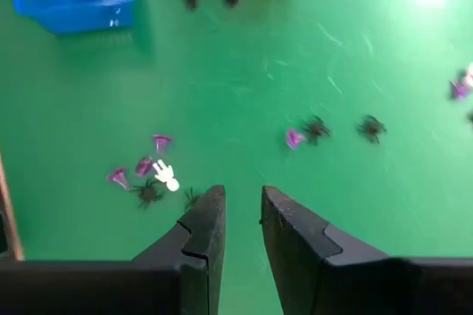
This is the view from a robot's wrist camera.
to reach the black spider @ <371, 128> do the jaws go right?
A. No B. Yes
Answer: B.
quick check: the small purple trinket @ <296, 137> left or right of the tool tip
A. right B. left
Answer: A.
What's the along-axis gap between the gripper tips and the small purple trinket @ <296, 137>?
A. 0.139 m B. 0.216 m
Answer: B.
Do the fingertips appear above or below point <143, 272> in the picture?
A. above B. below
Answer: A.
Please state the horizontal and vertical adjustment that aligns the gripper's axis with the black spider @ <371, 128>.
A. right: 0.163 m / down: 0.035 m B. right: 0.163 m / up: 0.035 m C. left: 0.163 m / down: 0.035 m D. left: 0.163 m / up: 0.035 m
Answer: A.
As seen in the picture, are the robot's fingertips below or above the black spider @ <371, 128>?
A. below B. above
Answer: A.
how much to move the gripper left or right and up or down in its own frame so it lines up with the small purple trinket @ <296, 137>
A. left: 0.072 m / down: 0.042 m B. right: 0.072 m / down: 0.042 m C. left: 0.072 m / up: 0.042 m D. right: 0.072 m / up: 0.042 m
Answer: B.
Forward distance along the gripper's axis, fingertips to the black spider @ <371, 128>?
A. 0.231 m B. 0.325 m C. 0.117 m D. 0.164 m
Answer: A.
